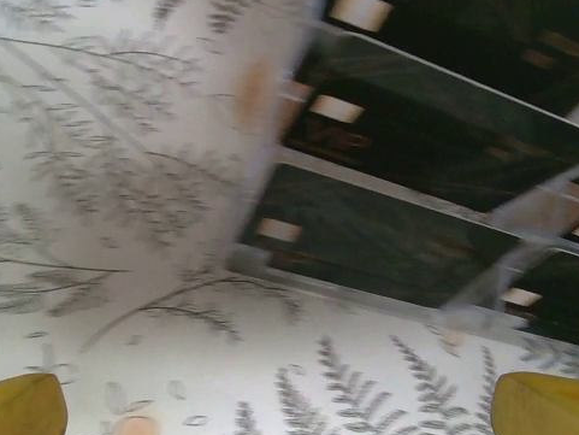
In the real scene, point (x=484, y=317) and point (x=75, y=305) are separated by 0.150 m, point to point.
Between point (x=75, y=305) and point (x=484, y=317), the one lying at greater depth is point (x=484, y=317).
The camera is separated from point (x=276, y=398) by 0.167 m.
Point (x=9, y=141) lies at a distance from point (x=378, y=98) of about 0.122 m.
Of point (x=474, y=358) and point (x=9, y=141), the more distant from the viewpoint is point (x=474, y=358).
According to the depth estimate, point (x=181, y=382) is 0.159 m from the camera.
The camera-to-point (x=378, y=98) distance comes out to 0.130 m.
